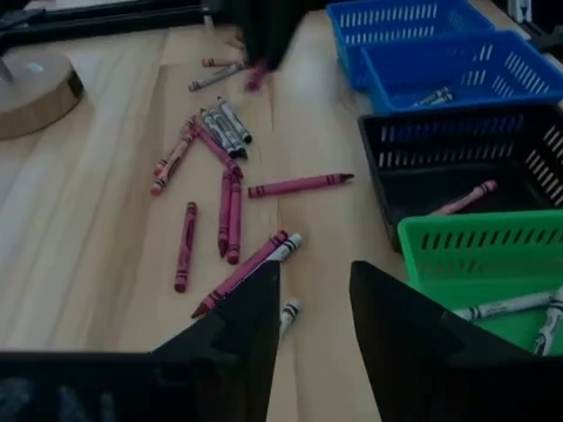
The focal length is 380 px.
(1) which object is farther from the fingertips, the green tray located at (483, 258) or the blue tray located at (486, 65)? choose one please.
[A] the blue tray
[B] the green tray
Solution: A
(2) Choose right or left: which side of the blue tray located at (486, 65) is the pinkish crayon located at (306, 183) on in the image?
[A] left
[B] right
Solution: A
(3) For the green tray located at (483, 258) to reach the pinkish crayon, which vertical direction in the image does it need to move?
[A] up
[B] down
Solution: A
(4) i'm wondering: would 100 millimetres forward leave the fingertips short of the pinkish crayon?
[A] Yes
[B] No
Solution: A
